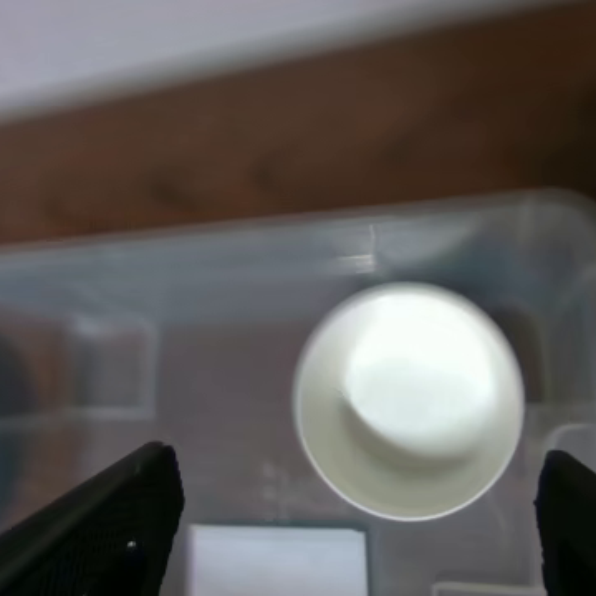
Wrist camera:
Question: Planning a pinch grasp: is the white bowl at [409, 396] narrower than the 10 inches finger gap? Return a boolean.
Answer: True

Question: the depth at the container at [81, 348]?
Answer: Roughly 17.4 inches

